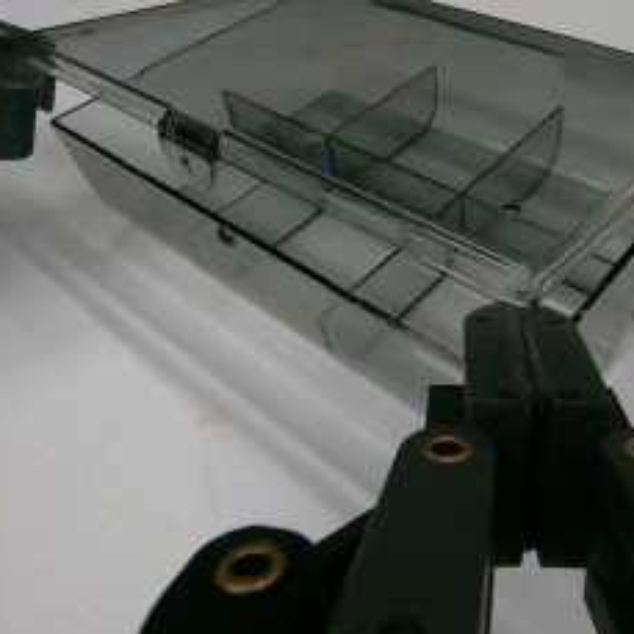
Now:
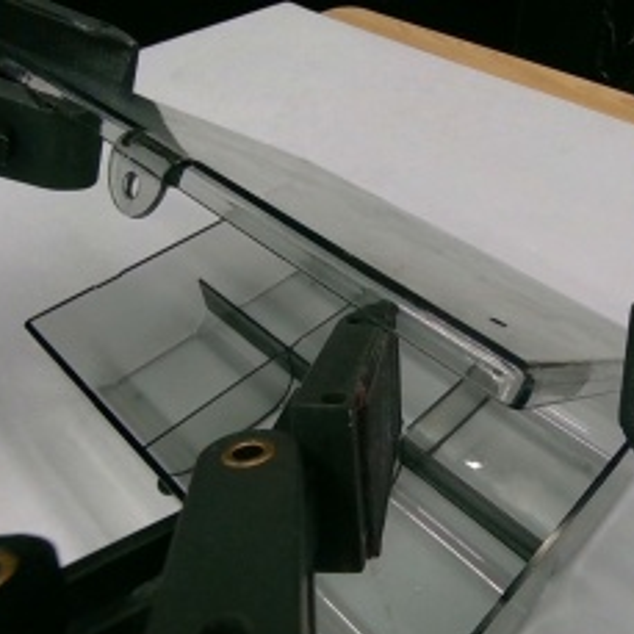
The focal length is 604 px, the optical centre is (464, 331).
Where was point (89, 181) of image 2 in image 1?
moved
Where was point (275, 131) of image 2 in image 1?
out of view
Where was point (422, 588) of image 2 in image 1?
hidden
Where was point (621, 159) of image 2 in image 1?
out of view
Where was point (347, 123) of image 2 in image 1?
out of view
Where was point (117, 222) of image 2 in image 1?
hidden
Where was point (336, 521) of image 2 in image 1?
on the gripper
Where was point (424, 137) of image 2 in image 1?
out of view
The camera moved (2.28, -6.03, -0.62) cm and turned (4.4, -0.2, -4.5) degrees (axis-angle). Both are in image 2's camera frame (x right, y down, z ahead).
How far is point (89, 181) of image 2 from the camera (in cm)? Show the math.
Same point in image 1: it moved, so can't triangulate
Depth ≈ 15.9 cm
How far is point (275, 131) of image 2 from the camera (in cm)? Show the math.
Same point in image 1: out of view, so can't triangulate
Depth ≈ 39.0 cm
